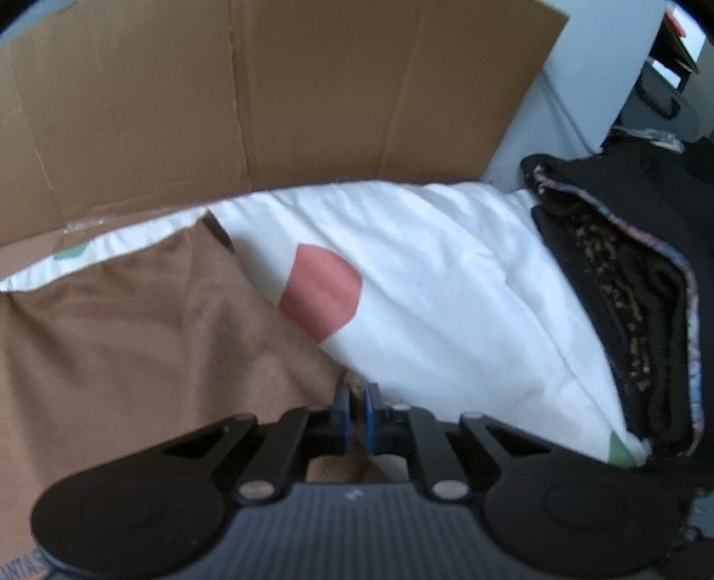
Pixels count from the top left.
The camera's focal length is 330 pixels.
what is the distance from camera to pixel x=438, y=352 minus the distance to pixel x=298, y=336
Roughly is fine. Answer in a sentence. Pixel x=438, y=352 is more remote from the camera than pixel x=298, y=336 by 3 centimetres.
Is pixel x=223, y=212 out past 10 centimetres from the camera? yes
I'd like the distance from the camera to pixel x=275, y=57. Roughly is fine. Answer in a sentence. The estimated depth of pixel x=275, y=57 from the camera is 17 centimetres.
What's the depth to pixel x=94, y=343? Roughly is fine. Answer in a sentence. Pixel x=94, y=343 sits 16 centimetres from the camera.
